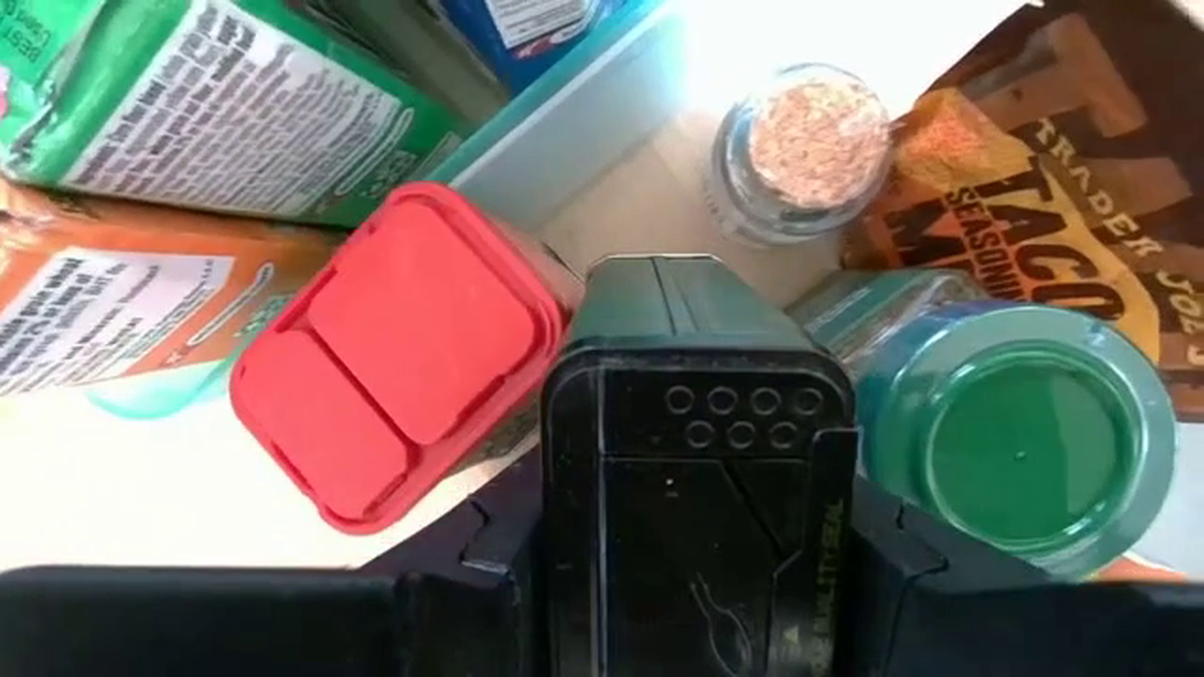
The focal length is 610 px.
**Find the distance between the small spice jar @ (800, 157) and the camera. Use m.**
0.14

**Set the gripper width for the small spice jar @ (800, 157): how wide is it in m?**
0.04

